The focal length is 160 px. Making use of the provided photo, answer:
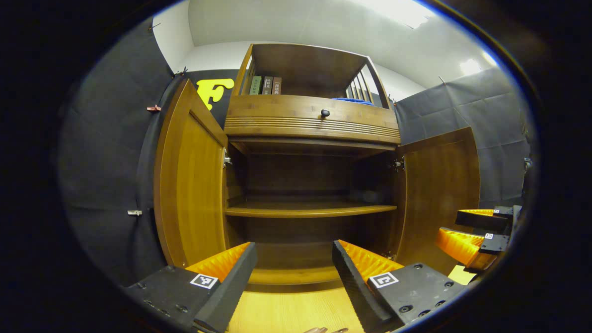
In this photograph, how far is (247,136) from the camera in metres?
0.420

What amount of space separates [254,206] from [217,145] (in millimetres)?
284

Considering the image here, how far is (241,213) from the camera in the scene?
38.4 centimetres

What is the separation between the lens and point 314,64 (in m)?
0.691

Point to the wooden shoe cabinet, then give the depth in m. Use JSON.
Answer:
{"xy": [312, 121], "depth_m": 0.439}

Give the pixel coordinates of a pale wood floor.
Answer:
[289,315]

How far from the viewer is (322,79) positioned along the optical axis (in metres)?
0.828

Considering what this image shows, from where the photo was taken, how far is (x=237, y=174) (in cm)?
55.8

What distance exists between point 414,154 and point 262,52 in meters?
0.825

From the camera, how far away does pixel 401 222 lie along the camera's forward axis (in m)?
0.418

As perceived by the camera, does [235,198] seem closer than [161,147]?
No

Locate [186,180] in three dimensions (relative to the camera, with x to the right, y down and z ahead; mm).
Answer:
(-149, 21, 179)

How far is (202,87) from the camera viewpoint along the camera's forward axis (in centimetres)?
83.1

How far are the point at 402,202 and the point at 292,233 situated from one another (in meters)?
0.559

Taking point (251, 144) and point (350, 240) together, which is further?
point (350, 240)

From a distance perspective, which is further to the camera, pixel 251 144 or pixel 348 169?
pixel 348 169

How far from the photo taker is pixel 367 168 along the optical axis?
0.680 meters

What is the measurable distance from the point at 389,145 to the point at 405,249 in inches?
16.31

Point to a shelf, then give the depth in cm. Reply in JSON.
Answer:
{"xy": [309, 211], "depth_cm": 43.9}

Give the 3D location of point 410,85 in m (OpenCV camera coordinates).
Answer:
(1.993, -1.600, 1.853)
